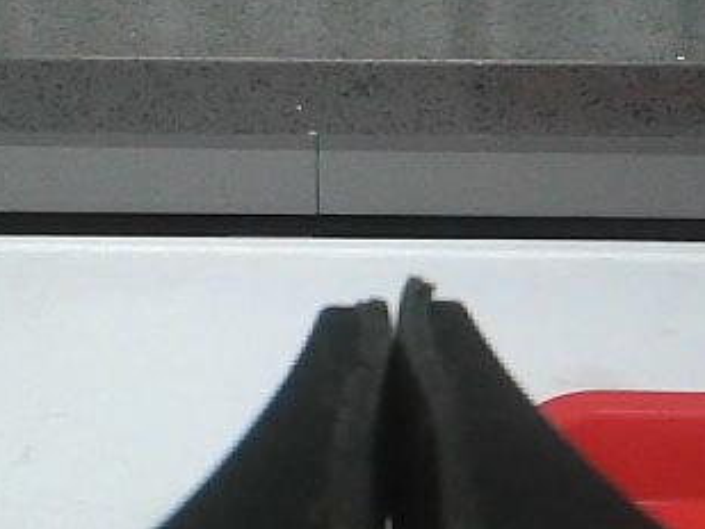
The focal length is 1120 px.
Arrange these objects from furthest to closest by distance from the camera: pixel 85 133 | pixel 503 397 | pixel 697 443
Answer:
1. pixel 85 133
2. pixel 697 443
3. pixel 503 397

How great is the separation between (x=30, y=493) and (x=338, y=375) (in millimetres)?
333

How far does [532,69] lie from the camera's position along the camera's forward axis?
1.716 feet

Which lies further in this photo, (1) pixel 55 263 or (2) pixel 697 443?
(1) pixel 55 263

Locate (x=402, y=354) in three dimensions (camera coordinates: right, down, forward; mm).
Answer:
(5, 9, 111)

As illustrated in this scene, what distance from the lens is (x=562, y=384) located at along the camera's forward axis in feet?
1.522

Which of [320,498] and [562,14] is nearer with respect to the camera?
[320,498]

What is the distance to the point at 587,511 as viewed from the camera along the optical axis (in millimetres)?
80

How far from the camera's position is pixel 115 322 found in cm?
51.1

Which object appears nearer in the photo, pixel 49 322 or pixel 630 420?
pixel 630 420

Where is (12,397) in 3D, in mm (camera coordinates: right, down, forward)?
(-135, 52, 462)

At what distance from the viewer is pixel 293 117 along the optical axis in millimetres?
544

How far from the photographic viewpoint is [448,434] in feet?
0.301

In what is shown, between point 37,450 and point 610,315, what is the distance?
24.8 centimetres

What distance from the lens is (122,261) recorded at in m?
0.558

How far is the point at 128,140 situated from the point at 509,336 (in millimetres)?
214

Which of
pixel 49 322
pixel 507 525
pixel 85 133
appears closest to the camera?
pixel 507 525

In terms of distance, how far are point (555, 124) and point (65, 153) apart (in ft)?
0.808

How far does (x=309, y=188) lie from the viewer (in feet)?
1.884

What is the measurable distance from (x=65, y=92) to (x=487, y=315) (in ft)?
0.755

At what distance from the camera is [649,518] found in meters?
0.079

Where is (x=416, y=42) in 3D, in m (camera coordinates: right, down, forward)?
(0.032, -0.111, 0.553)
